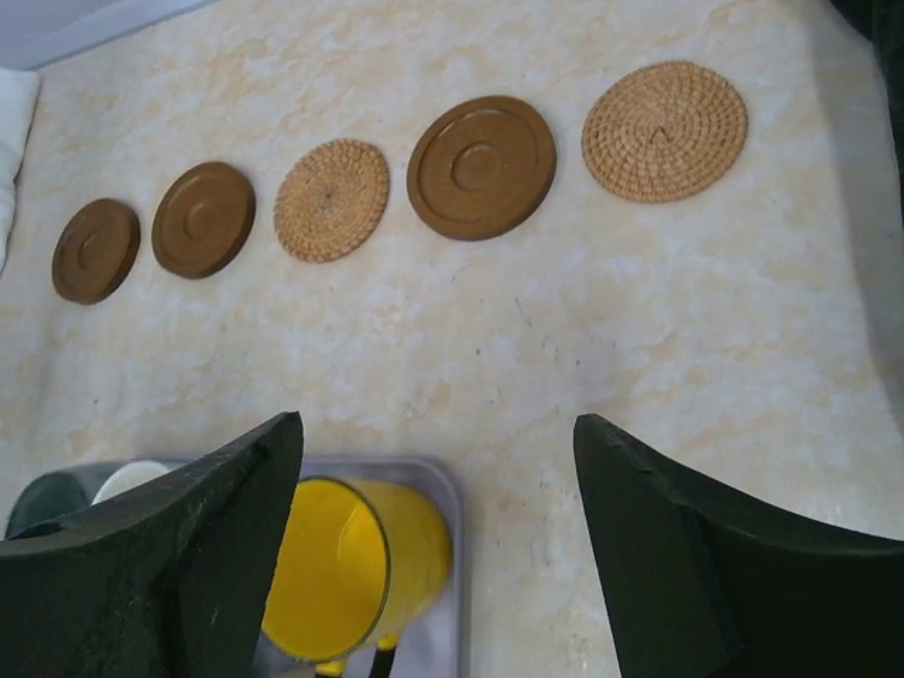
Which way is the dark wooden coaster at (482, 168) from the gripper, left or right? right
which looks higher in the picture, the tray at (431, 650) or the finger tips the finger tips
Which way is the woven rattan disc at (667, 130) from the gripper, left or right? right
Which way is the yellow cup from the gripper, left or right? left
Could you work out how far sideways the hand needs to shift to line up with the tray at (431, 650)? 0.8 cm to the left
